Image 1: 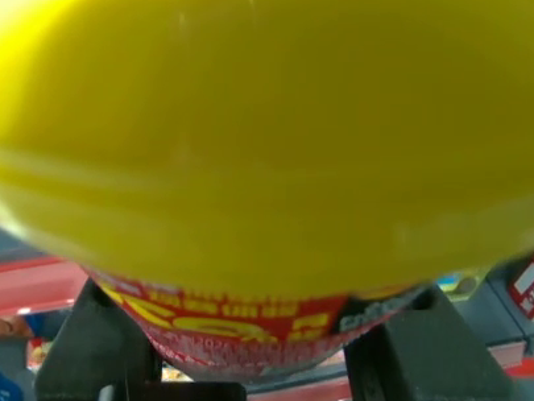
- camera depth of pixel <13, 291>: 27.4 centimeters
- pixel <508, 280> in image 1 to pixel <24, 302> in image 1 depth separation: 44.9 centimeters
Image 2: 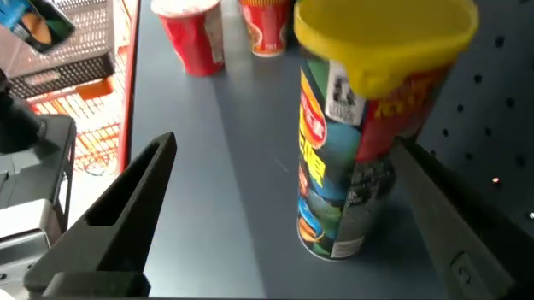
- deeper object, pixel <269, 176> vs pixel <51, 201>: Pixel <51, 201>
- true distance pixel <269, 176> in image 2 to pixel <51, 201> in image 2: 35.4 centimeters
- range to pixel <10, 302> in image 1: 27.8 centimeters
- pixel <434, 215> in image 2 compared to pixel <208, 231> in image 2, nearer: Pixel <434, 215> in image 2
